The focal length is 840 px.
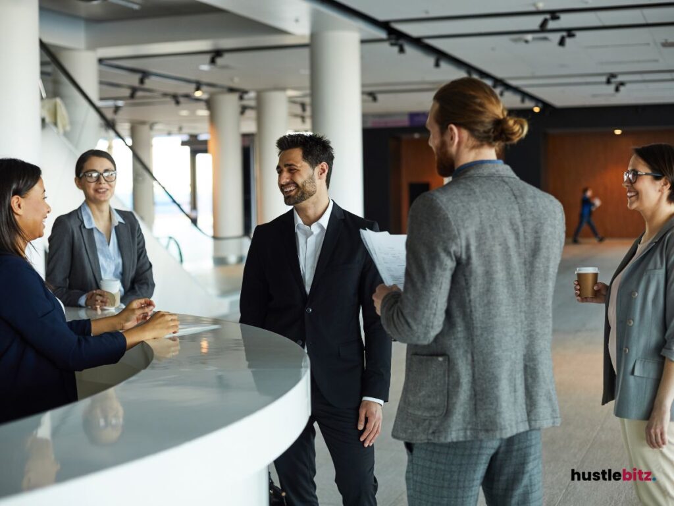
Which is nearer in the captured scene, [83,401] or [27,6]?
[83,401]

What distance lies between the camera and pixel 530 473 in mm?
2203

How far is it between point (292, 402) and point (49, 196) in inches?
347

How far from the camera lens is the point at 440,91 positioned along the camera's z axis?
2.16 meters

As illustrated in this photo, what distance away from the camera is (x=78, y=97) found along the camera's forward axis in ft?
34.9

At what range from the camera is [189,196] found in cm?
3659

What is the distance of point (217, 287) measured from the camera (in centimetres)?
1330

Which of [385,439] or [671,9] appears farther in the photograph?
[671,9]

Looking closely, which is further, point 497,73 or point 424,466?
point 497,73

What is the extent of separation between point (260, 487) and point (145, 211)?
9424 millimetres

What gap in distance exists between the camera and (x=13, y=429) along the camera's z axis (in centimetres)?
168

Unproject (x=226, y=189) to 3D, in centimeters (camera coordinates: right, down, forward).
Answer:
(-272, -157, 2069)

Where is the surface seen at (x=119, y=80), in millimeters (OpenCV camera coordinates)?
(-4742, -3766, 18281)

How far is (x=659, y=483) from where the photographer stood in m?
2.93

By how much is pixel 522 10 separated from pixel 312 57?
2.99m

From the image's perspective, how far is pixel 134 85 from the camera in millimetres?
19422

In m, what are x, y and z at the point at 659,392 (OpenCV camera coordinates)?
(1.09, 0.47, 2.83)

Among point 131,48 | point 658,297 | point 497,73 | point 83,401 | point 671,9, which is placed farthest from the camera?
point 497,73

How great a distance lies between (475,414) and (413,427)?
0.16m

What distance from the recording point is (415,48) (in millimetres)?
13805

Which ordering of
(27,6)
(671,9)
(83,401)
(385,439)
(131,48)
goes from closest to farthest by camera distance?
(83,401) → (385,439) → (27,6) → (671,9) → (131,48)

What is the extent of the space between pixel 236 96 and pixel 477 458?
63.9 feet

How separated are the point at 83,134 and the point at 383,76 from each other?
841 cm
